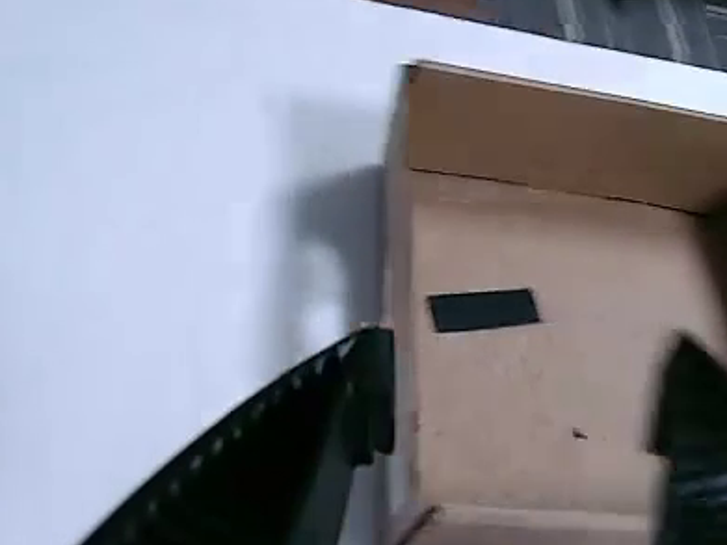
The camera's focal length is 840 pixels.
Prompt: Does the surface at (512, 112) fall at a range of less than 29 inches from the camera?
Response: yes

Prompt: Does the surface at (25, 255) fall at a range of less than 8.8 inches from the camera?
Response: no

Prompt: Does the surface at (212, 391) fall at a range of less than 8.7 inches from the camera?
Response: no

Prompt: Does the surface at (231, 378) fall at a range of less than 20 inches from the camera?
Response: yes

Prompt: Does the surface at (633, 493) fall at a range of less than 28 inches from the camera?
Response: yes

